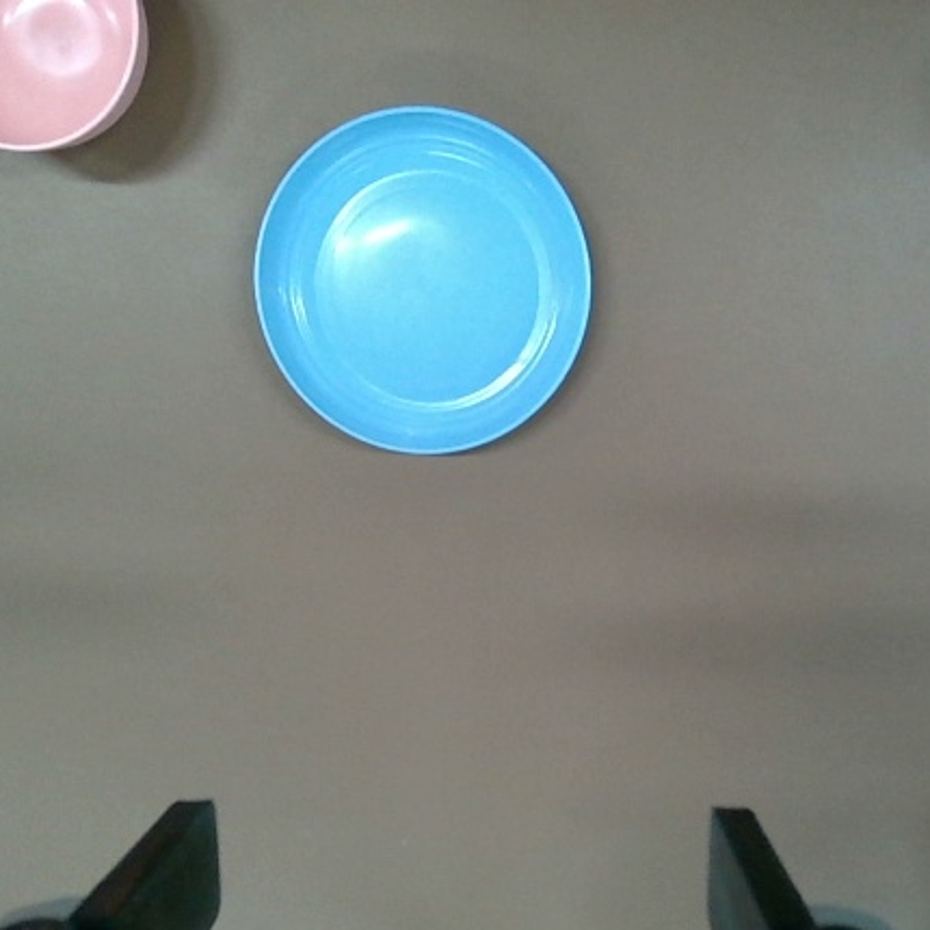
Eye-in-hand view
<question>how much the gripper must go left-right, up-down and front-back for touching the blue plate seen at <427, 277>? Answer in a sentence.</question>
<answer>It needs 0.047 m left, 0.168 m up and 0.373 m forward.</answer>
